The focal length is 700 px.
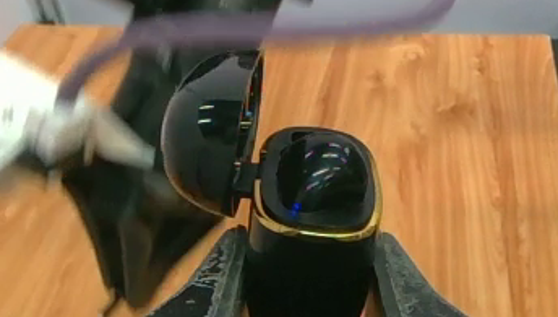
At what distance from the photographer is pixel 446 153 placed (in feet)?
2.308

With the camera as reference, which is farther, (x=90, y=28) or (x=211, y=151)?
(x=90, y=28)

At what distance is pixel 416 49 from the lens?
85.2 centimetres

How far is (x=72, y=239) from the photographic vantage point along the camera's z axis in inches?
26.22

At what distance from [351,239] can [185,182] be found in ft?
0.091

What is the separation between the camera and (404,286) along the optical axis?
0.351ft

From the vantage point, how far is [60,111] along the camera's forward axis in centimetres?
27.9

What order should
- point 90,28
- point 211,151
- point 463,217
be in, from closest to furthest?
point 211,151 < point 463,217 < point 90,28

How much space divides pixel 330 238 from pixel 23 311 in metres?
0.559

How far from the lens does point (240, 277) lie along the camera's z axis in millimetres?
118

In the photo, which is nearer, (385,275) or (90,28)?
(385,275)

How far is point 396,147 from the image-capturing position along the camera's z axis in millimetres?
720

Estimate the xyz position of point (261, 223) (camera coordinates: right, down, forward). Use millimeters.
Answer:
(-3, 10, 112)

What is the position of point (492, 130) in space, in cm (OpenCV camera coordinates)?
(22.4, -2.9, 72.3)

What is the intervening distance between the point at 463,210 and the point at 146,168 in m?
0.395

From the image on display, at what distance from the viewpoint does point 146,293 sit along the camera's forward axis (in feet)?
1.301

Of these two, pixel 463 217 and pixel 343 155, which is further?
pixel 463 217

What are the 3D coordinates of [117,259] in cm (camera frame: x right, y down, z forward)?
(-8.8, 5.5, 39.0)

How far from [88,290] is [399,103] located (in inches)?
14.98

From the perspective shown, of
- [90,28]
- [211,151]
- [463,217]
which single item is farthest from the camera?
[90,28]

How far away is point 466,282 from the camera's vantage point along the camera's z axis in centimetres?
57.9

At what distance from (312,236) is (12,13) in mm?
960

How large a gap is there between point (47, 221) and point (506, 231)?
0.431 meters
